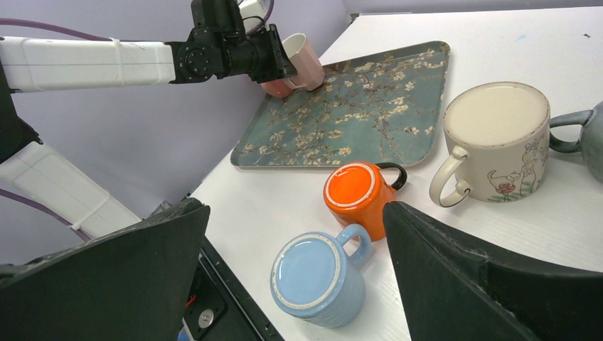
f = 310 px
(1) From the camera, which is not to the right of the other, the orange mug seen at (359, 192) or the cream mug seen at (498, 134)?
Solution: The orange mug.
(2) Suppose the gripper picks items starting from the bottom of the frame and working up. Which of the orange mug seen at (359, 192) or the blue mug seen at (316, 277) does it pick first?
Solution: The blue mug.
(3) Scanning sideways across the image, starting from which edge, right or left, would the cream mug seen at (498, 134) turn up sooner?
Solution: Right.
